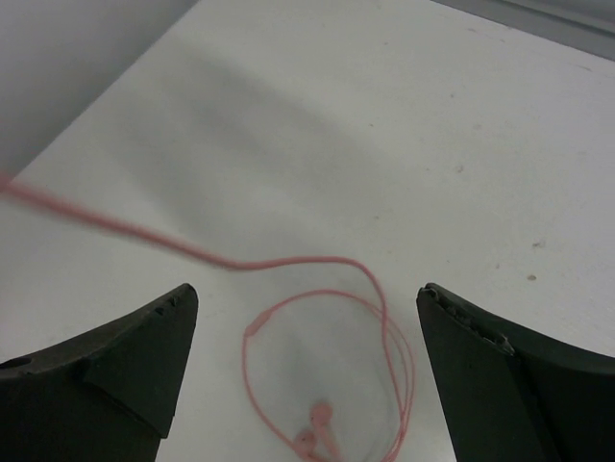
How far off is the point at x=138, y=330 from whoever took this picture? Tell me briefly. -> Around 0.100 metres.
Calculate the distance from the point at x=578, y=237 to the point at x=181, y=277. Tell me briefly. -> About 0.344 metres, straight-line.
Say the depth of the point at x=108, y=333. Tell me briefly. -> 0.095 metres, roughly.
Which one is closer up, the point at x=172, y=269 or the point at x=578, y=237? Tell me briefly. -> The point at x=578, y=237 is closest.
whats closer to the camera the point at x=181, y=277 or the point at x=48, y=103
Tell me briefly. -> It's the point at x=181, y=277.
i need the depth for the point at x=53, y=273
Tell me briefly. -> I'd estimate 0.424 metres.
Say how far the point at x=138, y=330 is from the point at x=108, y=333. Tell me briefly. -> About 0.007 metres, straight-line.
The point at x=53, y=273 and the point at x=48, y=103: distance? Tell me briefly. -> Roughly 0.315 metres.
